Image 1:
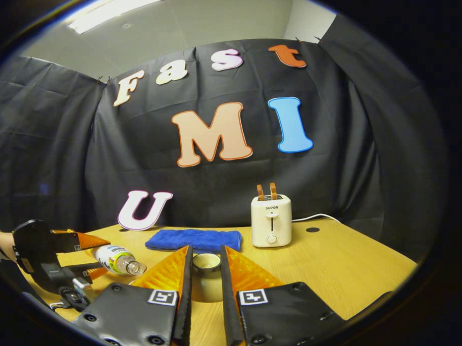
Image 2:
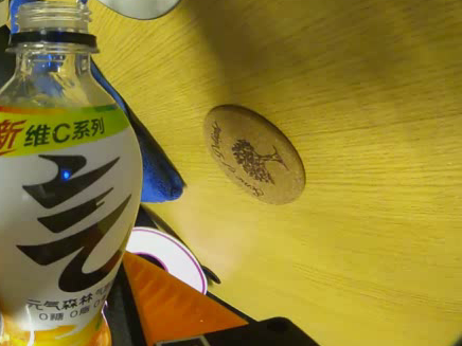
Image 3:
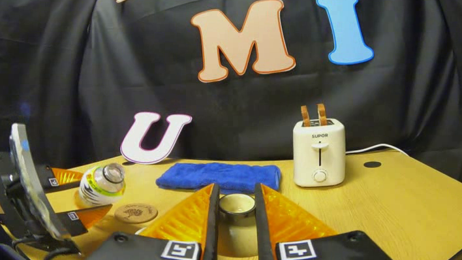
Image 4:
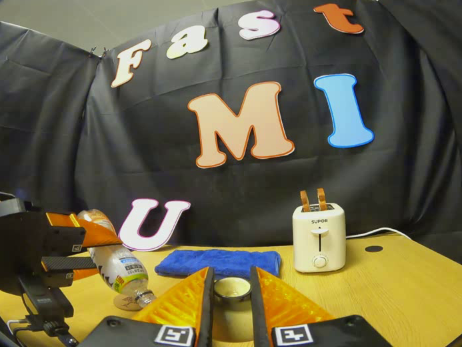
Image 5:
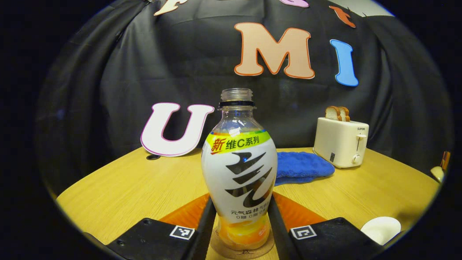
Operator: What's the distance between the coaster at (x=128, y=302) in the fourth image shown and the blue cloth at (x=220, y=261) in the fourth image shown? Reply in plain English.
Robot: 26.3 centimetres
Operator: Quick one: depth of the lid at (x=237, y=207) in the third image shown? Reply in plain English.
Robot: About 13.1 centimetres.
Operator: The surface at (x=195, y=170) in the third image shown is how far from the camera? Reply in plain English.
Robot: Close to 59.4 centimetres.
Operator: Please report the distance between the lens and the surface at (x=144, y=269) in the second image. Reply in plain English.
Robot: Approximately 12.6 centimetres.
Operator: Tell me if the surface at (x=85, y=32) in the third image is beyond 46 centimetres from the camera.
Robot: yes
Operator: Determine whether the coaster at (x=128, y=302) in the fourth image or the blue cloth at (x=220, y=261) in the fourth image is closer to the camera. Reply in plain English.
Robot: The coaster is in front.
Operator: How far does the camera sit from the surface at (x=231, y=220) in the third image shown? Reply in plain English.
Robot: Estimated at 12.2 centimetres.
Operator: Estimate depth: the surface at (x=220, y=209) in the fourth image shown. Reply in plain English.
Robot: Roughly 80.1 centimetres from the viewpoint.
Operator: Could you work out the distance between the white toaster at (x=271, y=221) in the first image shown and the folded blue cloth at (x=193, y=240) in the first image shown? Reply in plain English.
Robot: 25.6 centimetres
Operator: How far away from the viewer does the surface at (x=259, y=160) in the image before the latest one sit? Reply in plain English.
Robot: About 74.8 centimetres from the camera.
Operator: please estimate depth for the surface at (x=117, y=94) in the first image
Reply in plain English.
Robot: It's roughly 94.8 centimetres from the lens.
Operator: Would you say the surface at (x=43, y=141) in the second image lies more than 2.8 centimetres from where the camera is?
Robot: yes
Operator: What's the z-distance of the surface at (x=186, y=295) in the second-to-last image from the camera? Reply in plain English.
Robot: Maybe 9.7 centimetres.
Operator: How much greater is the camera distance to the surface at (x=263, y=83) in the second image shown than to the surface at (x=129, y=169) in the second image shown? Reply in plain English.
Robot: Just about 8.2 centimetres.
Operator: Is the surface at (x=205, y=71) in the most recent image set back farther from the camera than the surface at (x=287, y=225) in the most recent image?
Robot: yes
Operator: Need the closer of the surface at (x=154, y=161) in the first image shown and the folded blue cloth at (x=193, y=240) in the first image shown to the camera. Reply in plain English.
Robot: The folded blue cloth at (x=193, y=240) in the first image shown is closer.
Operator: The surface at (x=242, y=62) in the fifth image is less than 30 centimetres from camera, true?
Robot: no
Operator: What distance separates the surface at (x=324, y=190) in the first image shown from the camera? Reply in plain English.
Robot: 63.2 centimetres from the camera.
